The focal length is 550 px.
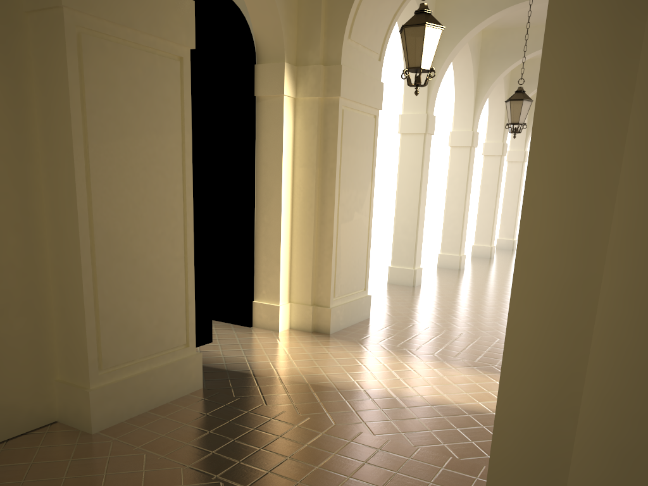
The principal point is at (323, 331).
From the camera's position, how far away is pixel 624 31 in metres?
2.55

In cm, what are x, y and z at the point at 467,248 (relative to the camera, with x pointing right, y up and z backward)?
(602, 349, -2326)

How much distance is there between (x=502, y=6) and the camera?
11.4 m

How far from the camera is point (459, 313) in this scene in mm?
10854

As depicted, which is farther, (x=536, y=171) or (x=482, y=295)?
(x=482, y=295)

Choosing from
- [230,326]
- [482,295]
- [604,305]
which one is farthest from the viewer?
[482,295]

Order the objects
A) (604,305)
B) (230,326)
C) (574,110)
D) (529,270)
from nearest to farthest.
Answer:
1. (604,305)
2. (574,110)
3. (529,270)
4. (230,326)

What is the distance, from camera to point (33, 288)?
494cm

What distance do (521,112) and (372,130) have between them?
2.93 m

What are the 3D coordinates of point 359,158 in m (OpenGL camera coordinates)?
(0.58, 2.79, -8.94)

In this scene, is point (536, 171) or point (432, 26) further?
point (432, 26)

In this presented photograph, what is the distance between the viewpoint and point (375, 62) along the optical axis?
8.85m

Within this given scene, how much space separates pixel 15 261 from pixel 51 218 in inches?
19.0

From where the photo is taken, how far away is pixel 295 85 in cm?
822

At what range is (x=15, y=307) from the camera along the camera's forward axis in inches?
190

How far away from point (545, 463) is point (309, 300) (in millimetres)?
6113

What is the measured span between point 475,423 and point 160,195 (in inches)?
155

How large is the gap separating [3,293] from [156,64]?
2489 mm

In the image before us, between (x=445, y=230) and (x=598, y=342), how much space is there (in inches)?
608

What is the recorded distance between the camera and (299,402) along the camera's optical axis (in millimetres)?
6089

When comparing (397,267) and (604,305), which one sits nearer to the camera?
(604,305)

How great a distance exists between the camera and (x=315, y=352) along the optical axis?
26.1ft

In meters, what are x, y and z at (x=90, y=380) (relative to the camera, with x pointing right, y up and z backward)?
(-2.14, -0.45, -5.08)
